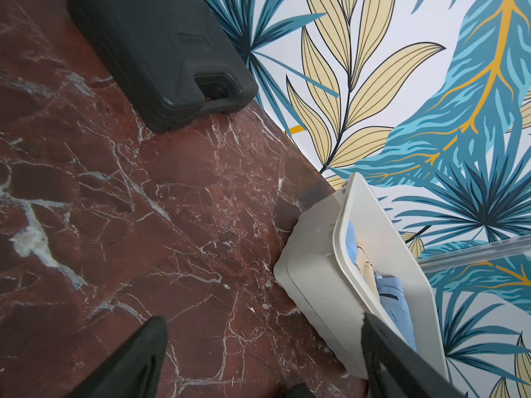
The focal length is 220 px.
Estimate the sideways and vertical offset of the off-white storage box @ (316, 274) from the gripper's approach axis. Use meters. Right: 0.073 meters, down: 0.132 meters.
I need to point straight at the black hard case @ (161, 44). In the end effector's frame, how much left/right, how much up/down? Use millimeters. Left: 132 millimeters, up: 124 millimeters.
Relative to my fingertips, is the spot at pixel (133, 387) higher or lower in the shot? Lower.
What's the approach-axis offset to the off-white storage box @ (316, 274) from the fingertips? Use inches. 6.3 inches.
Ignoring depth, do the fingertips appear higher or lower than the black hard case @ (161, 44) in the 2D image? Lower.
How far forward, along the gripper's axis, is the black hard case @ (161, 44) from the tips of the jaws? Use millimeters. 286 millimeters.
